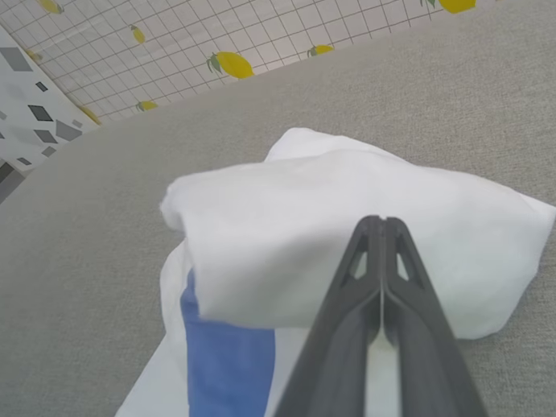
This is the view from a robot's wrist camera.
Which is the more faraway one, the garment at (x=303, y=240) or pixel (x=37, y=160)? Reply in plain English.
Pixel (x=37, y=160), I'd say.
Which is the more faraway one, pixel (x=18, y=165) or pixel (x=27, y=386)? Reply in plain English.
Pixel (x=18, y=165), I'd say.
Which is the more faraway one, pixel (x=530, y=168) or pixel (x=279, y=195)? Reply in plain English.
Pixel (x=530, y=168), I'd say.
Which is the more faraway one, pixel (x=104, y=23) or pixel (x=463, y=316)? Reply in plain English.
Pixel (x=104, y=23), I'd say.
